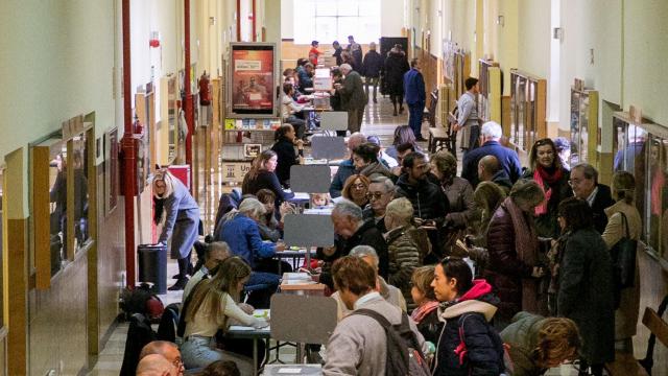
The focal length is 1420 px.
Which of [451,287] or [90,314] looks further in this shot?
[90,314]

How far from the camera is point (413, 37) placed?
45.9 metres

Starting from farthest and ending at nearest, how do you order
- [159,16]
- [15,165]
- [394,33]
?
[394,33] > [159,16] > [15,165]

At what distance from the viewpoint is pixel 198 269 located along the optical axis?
10969 millimetres

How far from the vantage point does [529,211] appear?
10281 mm

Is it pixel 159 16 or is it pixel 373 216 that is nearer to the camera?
pixel 373 216

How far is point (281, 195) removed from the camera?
50.3 feet

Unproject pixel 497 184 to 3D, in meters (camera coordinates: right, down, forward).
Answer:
(1.40, -0.03, 12.21)

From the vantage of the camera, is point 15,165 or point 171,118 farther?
point 171,118

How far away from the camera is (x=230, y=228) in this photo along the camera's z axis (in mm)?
12125

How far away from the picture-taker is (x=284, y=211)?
14.6 metres

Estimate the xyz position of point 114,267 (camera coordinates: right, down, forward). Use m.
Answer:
(-2.01, 0.73, 13.02)

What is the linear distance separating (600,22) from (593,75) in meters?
0.55

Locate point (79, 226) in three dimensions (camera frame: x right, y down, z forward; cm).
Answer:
(-192, 29, 1079)

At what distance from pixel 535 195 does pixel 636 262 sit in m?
0.96

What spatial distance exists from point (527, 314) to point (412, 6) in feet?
130

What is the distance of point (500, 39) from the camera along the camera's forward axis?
69.7 feet

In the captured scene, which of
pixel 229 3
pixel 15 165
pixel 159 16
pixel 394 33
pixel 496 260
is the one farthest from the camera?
pixel 394 33

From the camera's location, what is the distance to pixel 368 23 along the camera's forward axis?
2247 inches

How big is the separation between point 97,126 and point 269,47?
977 centimetres

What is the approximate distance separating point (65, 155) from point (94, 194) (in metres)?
1.68

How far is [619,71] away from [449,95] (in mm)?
17118

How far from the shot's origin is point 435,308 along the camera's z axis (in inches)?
321
